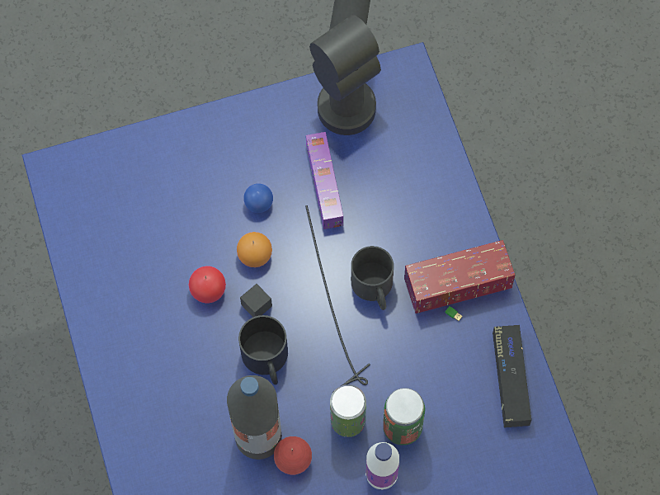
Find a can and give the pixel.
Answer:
(347,410)

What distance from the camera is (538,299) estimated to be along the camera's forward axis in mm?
4007

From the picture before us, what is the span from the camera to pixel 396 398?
9.690 ft

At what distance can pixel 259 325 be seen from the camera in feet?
10.207

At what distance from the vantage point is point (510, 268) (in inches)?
122.84

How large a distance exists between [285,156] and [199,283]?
34.5 cm

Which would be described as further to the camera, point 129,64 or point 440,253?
point 129,64

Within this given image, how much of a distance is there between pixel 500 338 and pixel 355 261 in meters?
0.314

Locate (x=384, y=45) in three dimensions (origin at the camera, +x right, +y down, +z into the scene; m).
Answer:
(0.142, -0.530, 4.289)

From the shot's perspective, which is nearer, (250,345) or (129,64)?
(250,345)

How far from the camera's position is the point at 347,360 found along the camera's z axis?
3124 millimetres

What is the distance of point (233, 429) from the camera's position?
2.945 m

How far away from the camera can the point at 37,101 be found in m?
4.234

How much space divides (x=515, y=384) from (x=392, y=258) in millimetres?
333

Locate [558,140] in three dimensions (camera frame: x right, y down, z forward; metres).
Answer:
(0.583, -0.273, 4.176)

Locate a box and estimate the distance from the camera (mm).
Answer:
(511, 376), 3069 mm

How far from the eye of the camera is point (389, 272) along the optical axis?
10.443ft

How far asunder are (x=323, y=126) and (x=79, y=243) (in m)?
0.546

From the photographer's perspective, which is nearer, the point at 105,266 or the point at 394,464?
the point at 394,464
